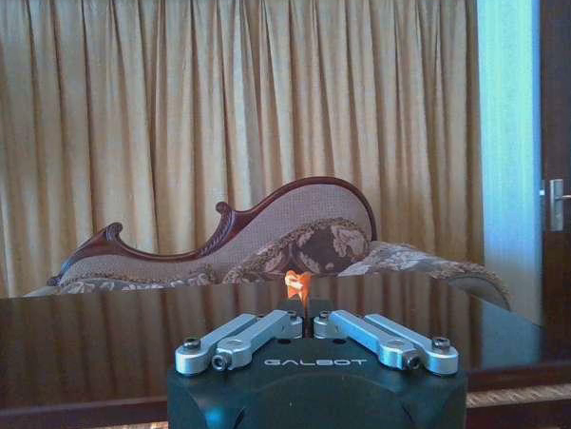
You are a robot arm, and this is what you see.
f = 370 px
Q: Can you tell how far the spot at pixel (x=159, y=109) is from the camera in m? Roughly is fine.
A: approx. 2.4m
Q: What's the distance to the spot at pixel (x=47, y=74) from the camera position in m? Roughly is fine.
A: approx. 2.3m
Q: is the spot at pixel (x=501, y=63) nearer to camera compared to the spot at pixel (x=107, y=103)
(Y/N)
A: Y
